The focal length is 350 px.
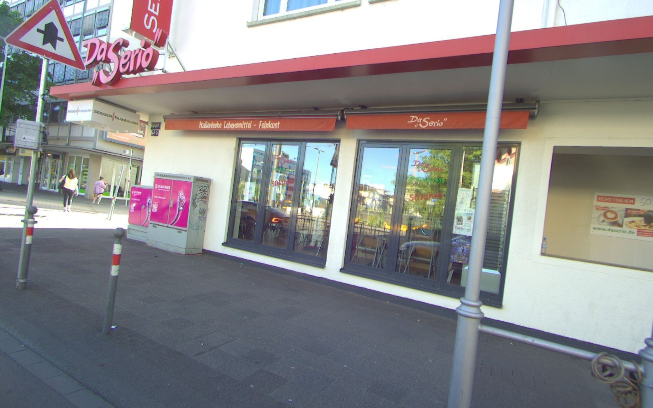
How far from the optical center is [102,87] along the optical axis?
7729mm

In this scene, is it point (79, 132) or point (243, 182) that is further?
point (79, 132)

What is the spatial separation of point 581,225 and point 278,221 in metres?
7.86

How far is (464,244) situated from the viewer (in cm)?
554

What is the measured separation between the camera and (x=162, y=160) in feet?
30.1

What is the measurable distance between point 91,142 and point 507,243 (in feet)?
91.7

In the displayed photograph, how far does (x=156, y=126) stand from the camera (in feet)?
30.5

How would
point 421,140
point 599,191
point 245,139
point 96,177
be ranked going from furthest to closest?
point 96,177 > point 245,139 > point 599,191 > point 421,140

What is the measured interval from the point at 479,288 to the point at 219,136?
247 inches

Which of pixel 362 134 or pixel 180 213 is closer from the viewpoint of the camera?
pixel 362 134

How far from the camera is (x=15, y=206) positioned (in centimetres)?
1415

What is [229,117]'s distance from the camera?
7.51 m

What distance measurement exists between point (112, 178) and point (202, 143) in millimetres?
25386

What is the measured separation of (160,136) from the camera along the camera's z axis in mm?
9253

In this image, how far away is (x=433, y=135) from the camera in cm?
579

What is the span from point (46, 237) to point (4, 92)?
788 inches

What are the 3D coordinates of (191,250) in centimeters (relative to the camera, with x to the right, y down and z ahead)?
(-307, 102, 787)

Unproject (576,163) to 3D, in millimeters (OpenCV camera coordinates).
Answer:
(4632, -717, 6517)

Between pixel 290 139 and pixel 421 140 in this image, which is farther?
pixel 290 139

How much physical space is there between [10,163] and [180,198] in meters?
34.9

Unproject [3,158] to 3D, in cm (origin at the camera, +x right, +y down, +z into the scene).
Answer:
(-2961, -402, 3180)

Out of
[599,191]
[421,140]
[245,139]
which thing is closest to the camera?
[421,140]

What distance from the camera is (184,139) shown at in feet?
28.9
